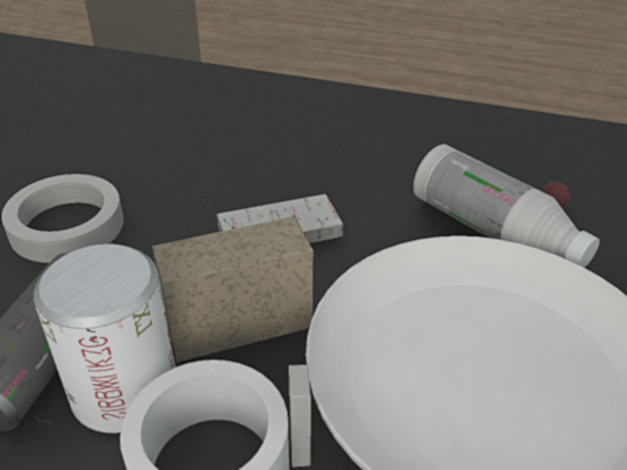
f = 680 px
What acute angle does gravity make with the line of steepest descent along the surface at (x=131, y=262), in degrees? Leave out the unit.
90
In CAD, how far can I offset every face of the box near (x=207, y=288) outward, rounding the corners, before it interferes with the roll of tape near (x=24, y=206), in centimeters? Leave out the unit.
11.7
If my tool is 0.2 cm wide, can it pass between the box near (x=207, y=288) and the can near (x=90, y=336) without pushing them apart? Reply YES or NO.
YES
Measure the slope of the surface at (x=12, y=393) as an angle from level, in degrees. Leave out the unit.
62
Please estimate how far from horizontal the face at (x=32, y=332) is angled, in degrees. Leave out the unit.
31
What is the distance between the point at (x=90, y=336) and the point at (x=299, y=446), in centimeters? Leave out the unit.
14.5
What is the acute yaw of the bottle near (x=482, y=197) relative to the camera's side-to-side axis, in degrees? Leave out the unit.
47
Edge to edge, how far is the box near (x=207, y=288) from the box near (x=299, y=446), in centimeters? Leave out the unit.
8.8
